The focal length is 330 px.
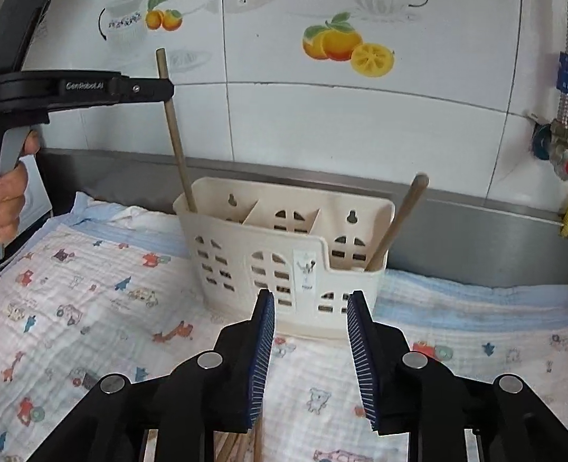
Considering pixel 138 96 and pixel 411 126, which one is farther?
pixel 411 126

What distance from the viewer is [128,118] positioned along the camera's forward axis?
17.95 inches

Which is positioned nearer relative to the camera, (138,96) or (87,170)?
(138,96)

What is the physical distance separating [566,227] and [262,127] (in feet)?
1.333

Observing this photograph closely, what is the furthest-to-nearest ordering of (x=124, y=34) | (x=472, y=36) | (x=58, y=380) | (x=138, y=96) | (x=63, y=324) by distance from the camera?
(x=124, y=34) → (x=63, y=324) → (x=58, y=380) → (x=472, y=36) → (x=138, y=96)

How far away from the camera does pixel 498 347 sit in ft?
0.952

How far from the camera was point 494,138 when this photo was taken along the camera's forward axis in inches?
11.51

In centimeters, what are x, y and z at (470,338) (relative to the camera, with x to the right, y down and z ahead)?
(20.6, 12.3, 30.8)

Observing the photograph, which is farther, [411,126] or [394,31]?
[411,126]

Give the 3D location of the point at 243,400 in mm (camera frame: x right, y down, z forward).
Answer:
(-10, 38, 67)

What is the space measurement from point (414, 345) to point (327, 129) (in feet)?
0.858

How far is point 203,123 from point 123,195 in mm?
219

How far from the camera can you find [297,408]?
268 mm

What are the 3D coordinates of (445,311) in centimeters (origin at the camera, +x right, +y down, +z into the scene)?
(19.0, 9.7, 34.3)

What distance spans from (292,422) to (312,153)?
0.298 metres

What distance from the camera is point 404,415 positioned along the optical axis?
0.063m

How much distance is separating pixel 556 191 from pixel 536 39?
0.601ft

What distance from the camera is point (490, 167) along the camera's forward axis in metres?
0.313

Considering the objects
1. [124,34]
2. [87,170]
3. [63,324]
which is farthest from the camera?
[87,170]

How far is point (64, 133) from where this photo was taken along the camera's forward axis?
1.759 feet

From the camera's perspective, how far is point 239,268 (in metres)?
0.298

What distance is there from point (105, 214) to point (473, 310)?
0.593 meters

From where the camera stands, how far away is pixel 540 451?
4.1cm
